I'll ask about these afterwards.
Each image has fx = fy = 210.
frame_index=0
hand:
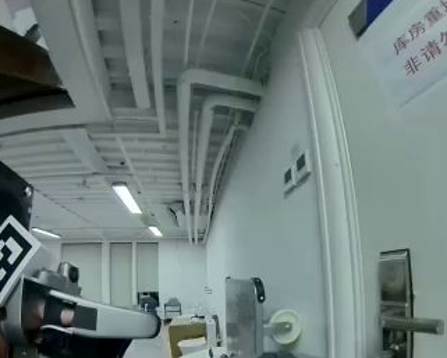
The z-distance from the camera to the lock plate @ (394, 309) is 25 centimeters.
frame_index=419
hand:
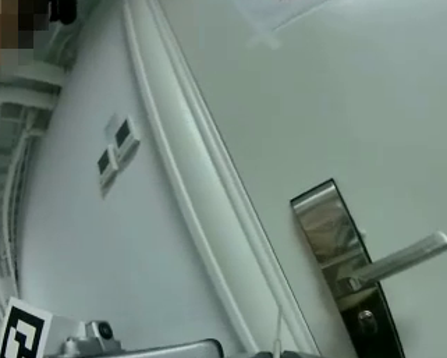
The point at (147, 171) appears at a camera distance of 49 centimeters.
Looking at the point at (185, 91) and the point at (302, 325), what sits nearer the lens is the point at (302, 325).
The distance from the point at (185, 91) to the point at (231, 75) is 10 centimeters.
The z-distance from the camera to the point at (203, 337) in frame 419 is 36 centimeters.
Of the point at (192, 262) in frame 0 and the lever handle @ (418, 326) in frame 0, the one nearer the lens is the lever handle @ (418, 326) in frame 0.
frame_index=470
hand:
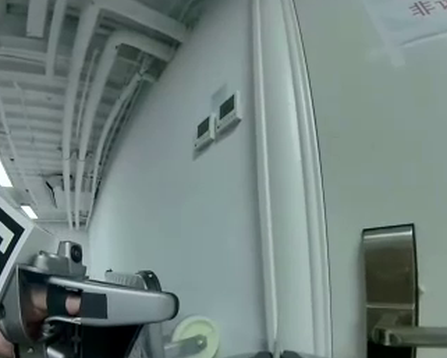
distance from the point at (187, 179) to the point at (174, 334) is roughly 47 centimeters
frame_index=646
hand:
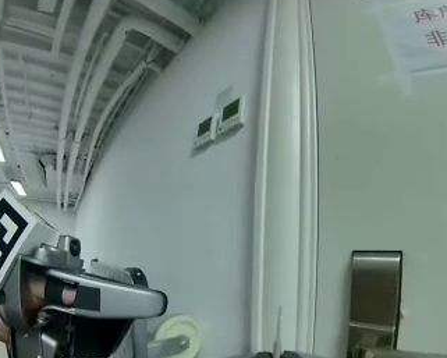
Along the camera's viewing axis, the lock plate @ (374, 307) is 19 centimeters out.
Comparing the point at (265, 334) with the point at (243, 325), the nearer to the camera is the point at (265, 334).
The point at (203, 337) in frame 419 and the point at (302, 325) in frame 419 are 22 centimeters apart.
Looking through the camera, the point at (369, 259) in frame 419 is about 21 centimeters away.
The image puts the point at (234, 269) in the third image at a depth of 44 centimeters.
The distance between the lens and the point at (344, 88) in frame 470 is 33 centimeters.
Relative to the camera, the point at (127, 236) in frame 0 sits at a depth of 402 centimeters.
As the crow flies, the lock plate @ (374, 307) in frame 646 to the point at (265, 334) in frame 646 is 19 centimeters.
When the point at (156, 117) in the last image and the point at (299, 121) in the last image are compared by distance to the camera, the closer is the point at (299, 121) in the last image.
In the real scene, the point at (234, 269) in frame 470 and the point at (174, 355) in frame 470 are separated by 23 centimeters, point to point.
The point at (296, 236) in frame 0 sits 72 centimeters from the camera.
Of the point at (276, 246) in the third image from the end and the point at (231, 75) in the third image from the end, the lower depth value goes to the point at (276, 246) in the third image from the end.
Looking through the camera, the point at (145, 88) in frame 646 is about 165 centimeters away.
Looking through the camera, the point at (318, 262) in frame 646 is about 28 centimeters away.
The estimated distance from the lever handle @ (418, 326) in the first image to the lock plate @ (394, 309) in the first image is 10 centimeters.
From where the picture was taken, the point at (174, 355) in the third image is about 33 centimeters away.
